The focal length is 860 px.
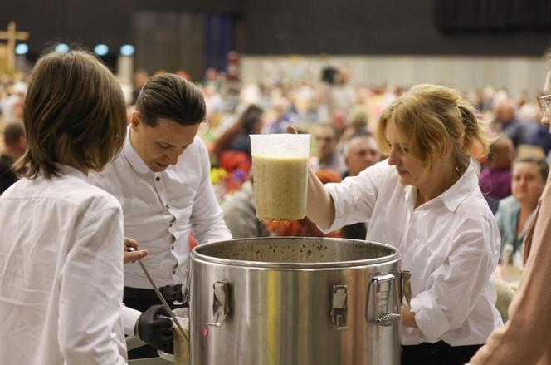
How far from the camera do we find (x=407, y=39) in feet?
70.8

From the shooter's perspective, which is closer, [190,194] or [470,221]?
[470,221]

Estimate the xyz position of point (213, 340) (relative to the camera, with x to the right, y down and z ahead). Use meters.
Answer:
(-0.14, 0.36, 1.94)

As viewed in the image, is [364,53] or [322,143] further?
[364,53]

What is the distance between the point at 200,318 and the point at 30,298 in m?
0.44

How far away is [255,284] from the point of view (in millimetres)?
1857

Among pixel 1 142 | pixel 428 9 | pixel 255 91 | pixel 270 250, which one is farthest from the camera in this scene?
pixel 428 9

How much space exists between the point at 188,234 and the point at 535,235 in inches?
58.8

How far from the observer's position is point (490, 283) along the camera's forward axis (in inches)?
95.0

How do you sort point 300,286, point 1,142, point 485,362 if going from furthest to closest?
1. point 1,142
2. point 300,286
3. point 485,362

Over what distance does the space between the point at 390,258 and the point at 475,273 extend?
40cm

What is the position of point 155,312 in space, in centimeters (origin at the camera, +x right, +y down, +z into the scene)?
(-30, 32, 212)

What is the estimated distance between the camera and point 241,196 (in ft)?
14.8

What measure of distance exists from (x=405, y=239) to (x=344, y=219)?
9.5 inches

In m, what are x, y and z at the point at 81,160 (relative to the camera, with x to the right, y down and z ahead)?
(-0.38, -0.04, 1.68)

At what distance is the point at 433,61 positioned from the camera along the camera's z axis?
69.9 ft

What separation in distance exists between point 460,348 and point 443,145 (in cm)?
57

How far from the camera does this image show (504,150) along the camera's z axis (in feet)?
22.0

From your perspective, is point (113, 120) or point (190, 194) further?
point (190, 194)

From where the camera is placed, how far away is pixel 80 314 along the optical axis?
5.14 feet

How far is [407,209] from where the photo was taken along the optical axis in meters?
2.51

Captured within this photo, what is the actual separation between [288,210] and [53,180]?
2.03 ft

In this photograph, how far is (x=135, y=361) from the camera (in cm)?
233
